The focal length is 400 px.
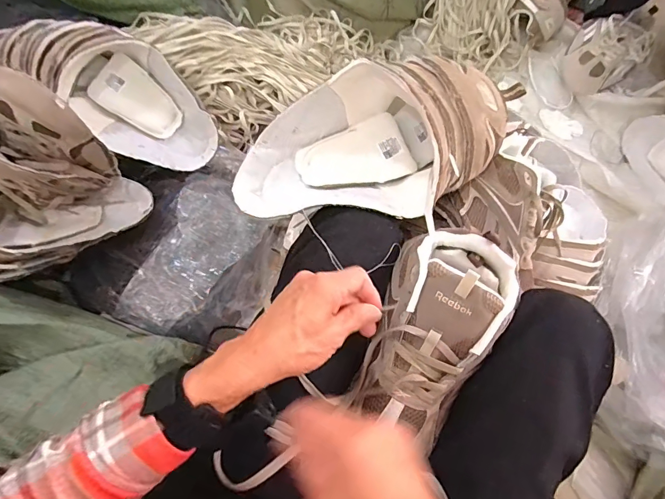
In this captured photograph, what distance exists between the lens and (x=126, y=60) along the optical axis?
0.67 metres

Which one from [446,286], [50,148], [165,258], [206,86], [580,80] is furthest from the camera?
[580,80]

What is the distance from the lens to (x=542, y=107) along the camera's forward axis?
2.867 feet

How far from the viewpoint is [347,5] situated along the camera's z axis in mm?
813

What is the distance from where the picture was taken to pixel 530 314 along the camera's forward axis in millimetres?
339

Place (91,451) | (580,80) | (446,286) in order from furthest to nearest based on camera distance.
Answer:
(580,80) > (446,286) > (91,451)

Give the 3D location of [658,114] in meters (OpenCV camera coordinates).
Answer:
(0.717, -0.296, 0.810)

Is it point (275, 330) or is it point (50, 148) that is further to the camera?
point (50, 148)

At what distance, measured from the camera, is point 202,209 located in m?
0.70

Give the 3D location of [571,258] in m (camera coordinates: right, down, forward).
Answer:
(0.331, 0.013, 0.522)

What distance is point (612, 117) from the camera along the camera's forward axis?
0.86 m

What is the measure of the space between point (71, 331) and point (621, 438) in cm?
85.5

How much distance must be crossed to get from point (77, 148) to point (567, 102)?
37.61 inches

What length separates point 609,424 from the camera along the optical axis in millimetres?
636

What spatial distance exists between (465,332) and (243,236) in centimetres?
47.0

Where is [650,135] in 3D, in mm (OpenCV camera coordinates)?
(693, -247, 805)

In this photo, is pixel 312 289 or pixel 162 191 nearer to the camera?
pixel 312 289

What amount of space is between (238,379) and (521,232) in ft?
1.15

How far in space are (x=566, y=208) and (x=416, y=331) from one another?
0.50 meters

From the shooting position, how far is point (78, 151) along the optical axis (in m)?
0.56

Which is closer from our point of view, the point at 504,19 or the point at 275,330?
the point at 275,330

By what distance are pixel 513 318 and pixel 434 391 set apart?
9.8 cm

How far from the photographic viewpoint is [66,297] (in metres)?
0.76
